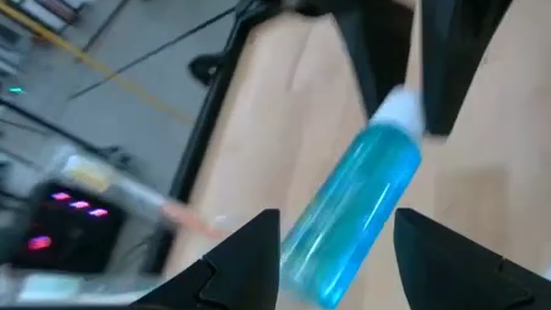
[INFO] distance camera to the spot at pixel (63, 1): 509.3 centimeters
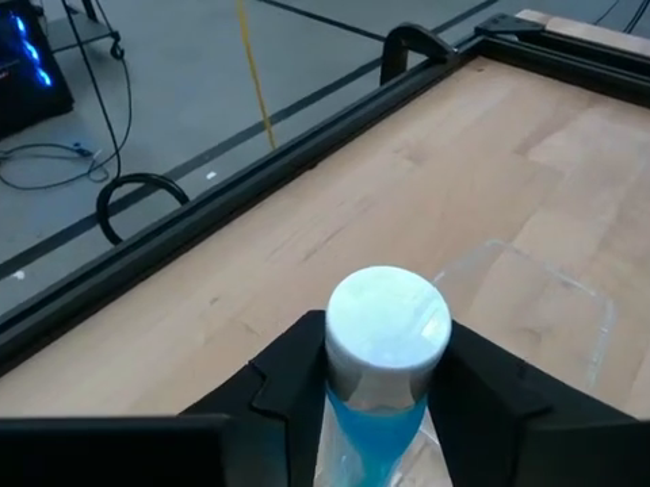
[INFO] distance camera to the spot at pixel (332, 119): 36.6 centimeters
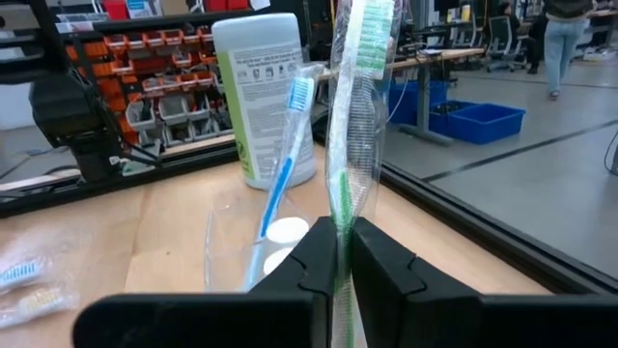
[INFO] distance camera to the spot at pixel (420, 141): 295.4 centimeters
